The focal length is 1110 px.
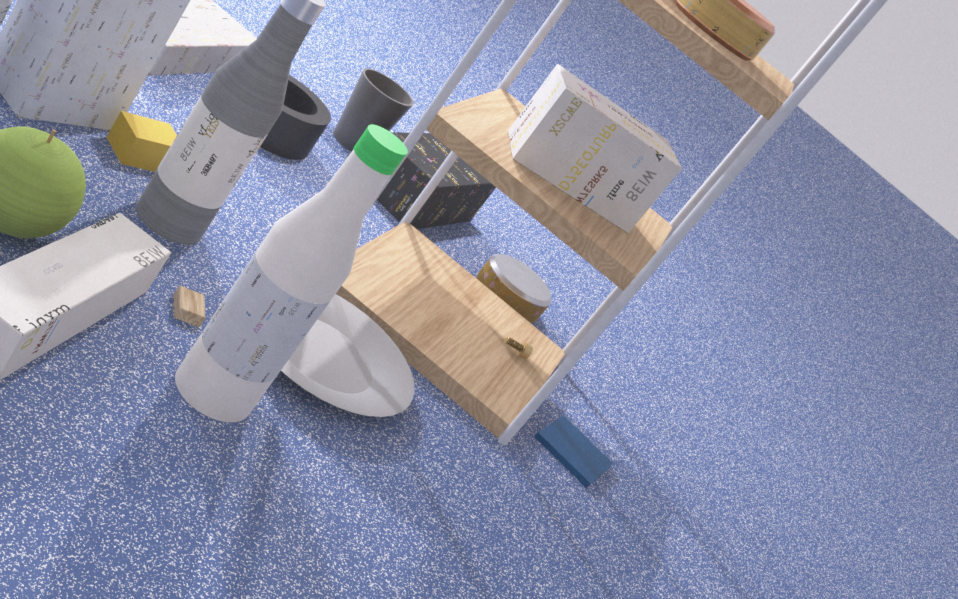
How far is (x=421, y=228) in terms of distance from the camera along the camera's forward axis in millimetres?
1261

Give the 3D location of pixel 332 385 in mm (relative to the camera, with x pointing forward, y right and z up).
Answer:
(887, -117, -69)

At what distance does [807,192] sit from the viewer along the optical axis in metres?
3.27

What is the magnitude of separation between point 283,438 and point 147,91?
0.47 m

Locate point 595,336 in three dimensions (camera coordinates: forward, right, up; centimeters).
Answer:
(93.8, 9.9, -3.1)

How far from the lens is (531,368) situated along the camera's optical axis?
1.11 meters

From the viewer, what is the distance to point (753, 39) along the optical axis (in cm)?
90.7

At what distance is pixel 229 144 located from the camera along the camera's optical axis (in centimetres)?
87.5

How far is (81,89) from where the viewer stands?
3.084ft

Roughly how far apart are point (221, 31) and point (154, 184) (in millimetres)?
402

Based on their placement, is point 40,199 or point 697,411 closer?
point 40,199

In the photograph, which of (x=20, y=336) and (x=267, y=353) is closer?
(x=20, y=336)

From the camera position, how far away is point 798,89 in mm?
841

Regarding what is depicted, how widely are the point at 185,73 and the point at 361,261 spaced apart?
320 mm

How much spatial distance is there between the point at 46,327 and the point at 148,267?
0.12 meters

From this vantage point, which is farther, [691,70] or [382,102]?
[691,70]

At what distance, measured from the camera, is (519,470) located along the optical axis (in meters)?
0.97
